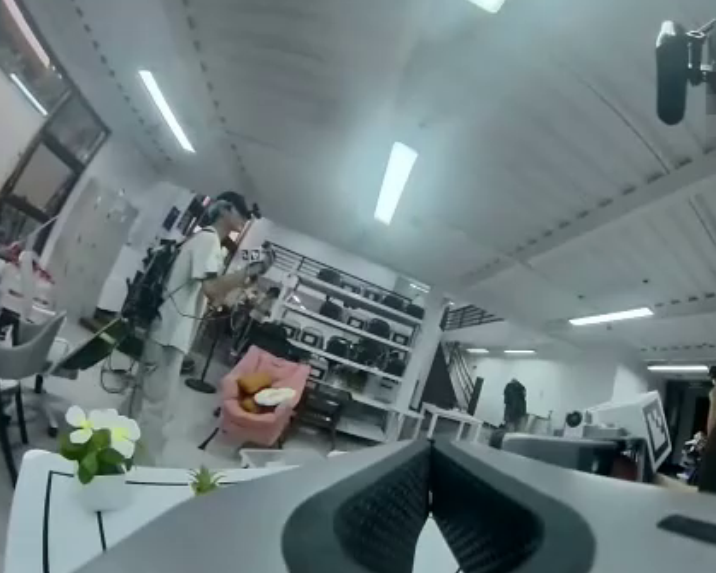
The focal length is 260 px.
In the actual world, the spot at pixel (518,137) is how far from the spot at pixel (371,82)?
A. 0.80 m
B. 0.55 m
C. 1.16 m
Answer:
C.
In this image, which is closer: the spot at pixel (554,247) or the spot at pixel (600,308)?
A. the spot at pixel (600,308)
B. the spot at pixel (554,247)
Answer:
B.
What distance is the spot at pixel (518,137) from the camera at?
A. 1.55 m
B. 2.67 m
Answer:
A.
Can you tell how far the spot at pixel (385,346) is from the camera?
A. 3.59 m
B. 5.85 m
Answer:
A.
How far back from the lens is the spot at pixel (310,219)?
A. 19.70 m
B. 11.87 m
C. 7.15 m
D. 4.31 m
Answer:
D.
Okay, the spot at pixel (371,82) versus the spot at pixel (441,159): which one's closer to the camera?
A. the spot at pixel (441,159)
B. the spot at pixel (371,82)
Answer:
B.
Using depth, how far is the spot at pixel (441,159) from the spot at pixel (310,219)?
A. 2.64 m
B. 5.64 m
Answer:
A.
